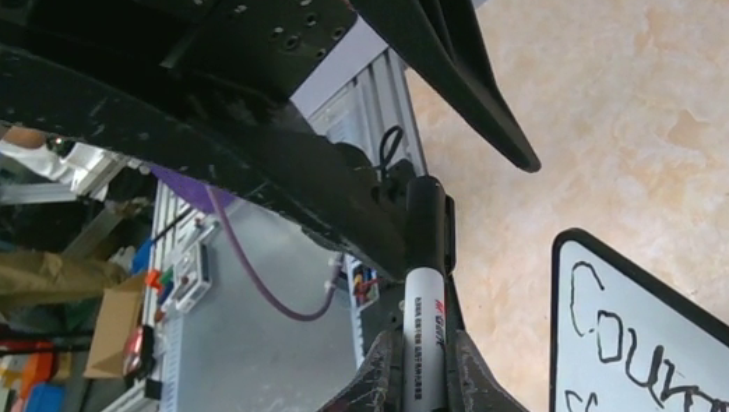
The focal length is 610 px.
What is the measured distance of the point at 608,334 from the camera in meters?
0.28

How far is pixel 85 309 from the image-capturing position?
3549mm

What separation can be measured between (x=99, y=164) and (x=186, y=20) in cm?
142.8

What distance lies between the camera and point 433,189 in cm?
18.5

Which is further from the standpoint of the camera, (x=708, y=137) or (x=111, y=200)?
(x=111, y=200)

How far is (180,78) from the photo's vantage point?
172 mm

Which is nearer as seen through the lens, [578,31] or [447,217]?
[447,217]

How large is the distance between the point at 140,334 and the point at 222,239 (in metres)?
0.21

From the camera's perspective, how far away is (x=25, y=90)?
14.7 cm

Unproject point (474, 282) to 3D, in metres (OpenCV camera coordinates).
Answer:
(0.103, 0.071, 0.550)

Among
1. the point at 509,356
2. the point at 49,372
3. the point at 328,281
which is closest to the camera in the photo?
the point at 509,356

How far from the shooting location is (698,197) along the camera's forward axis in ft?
1.38

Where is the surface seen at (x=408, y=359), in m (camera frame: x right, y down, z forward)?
(0.009, 0.030, 0.115)

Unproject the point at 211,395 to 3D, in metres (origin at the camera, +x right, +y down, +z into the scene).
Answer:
(-0.194, 0.245, 0.788)

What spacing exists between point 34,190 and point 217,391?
8.586ft

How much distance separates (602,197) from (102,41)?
0.41 m

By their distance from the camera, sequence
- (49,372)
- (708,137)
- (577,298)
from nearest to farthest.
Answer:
(577,298) → (708,137) → (49,372)

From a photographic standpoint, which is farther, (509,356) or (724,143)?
(509,356)

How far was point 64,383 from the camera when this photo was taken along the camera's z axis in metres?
3.43

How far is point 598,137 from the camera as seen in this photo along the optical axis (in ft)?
1.69

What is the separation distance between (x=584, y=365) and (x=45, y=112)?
0.27 meters

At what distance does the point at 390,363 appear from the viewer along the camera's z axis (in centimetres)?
10.8

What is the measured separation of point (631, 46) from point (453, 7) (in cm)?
41.7
